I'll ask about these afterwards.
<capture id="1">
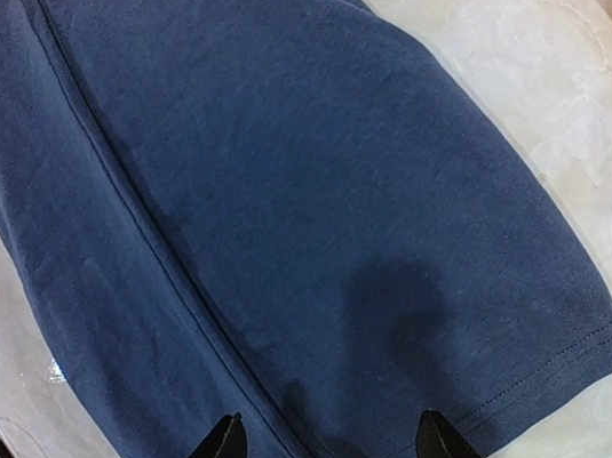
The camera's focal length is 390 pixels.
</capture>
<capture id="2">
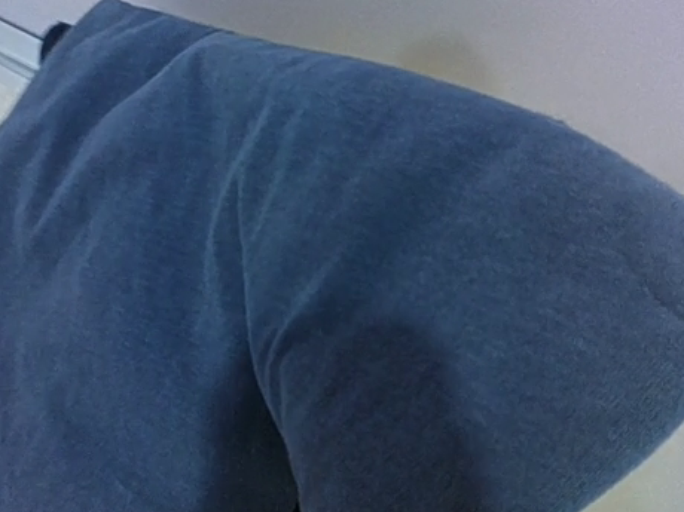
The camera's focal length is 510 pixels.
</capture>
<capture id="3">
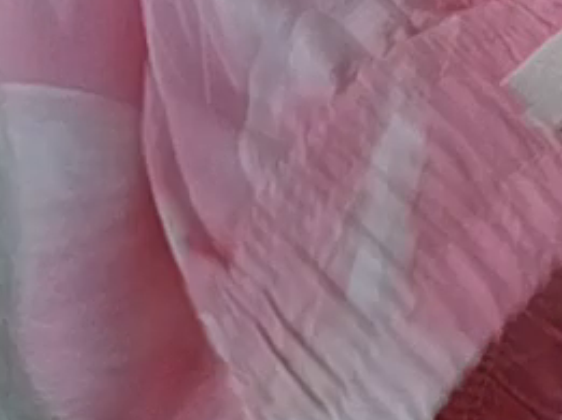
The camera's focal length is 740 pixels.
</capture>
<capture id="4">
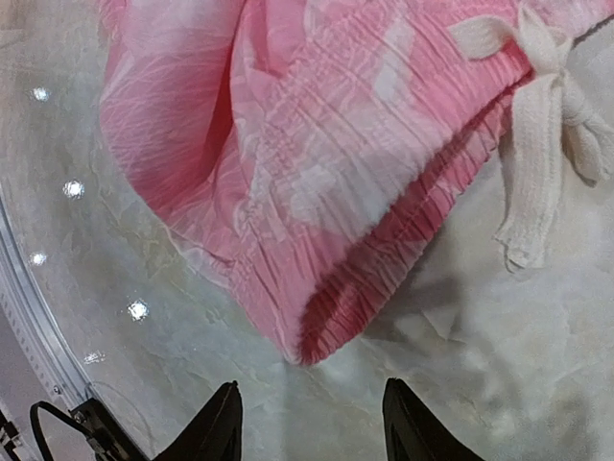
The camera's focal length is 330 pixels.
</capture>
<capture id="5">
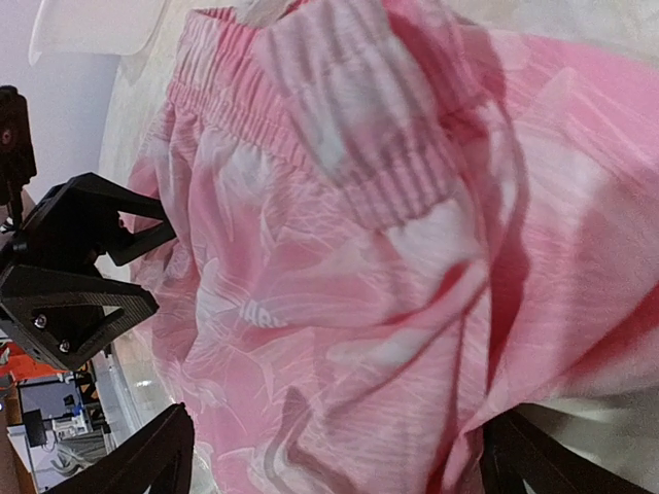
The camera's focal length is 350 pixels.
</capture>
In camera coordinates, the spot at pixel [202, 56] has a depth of 12 centimetres.
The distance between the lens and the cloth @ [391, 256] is 7 centimetres.
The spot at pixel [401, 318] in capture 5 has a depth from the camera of 7 centimetres.
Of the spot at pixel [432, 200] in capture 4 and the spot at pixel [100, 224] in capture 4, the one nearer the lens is the spot at pixel [432, 200] in capture 4.
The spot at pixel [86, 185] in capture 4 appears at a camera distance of 17 centimetres.
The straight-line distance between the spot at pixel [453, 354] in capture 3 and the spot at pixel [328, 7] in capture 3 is 7 centimetres.
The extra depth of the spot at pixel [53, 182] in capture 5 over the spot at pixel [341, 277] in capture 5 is 50 centimetres.
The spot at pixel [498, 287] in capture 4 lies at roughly 11 centimetres from the camera.
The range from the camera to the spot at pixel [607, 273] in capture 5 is 7 centimetres.
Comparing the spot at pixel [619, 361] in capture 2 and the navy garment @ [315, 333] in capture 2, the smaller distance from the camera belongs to the spot at pixel [619, 361] in capture 2.
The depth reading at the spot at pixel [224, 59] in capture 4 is 10 centimetres.
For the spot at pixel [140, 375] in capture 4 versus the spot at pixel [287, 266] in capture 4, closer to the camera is the spot at pixel [287, 266] in capture 4.
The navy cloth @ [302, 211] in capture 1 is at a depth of 15 centimetres.
